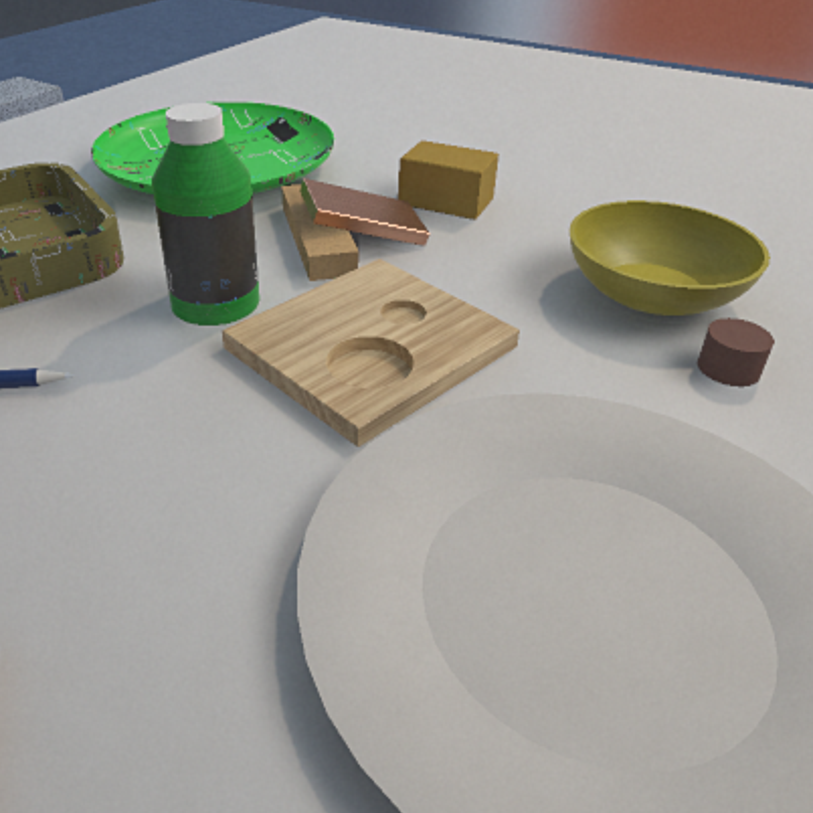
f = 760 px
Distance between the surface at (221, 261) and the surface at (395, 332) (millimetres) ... 107
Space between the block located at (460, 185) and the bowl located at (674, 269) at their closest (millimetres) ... 85
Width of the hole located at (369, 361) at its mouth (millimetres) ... 47
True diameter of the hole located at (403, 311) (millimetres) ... 27
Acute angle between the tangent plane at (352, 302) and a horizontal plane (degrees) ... 0
